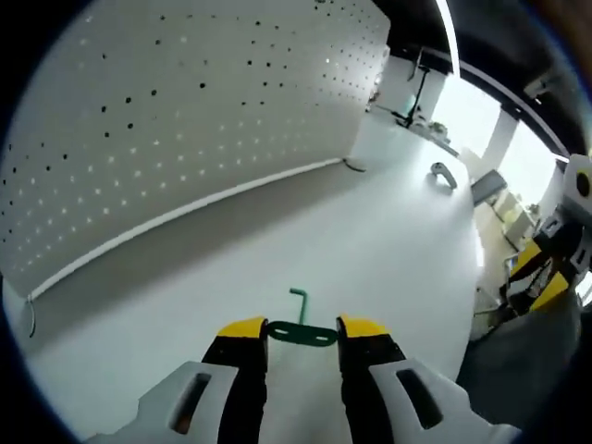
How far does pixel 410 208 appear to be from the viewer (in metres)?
0.342

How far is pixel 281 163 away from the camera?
30.2cm

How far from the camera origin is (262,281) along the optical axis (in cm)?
18.2

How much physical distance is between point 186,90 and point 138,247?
0.583 feet

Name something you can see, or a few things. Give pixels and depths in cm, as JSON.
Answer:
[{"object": "small green hook assembly", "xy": [300, 326], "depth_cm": 10.6}, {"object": "white perforated mounting plate", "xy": [176, 119], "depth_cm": 14.6}]

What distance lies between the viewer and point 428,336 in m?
0.158

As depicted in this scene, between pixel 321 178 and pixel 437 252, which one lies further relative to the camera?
pixel 321 178

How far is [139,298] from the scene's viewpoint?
0.133m

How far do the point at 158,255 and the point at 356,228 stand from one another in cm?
25.2

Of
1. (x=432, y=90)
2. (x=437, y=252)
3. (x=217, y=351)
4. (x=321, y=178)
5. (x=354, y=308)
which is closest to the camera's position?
(x=217, y=351)

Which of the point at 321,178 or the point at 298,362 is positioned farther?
the point at 321,178

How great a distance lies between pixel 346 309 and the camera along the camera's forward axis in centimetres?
17.5

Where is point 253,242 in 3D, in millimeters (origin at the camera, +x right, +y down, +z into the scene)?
(-50, 18, 214)

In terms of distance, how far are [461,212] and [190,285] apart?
2.025ft

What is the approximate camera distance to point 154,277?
15.4 cm

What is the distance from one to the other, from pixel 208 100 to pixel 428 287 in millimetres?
341

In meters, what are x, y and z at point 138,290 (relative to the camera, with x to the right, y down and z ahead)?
(-0.158, 0.064, 0.138)

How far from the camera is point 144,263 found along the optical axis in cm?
16.1
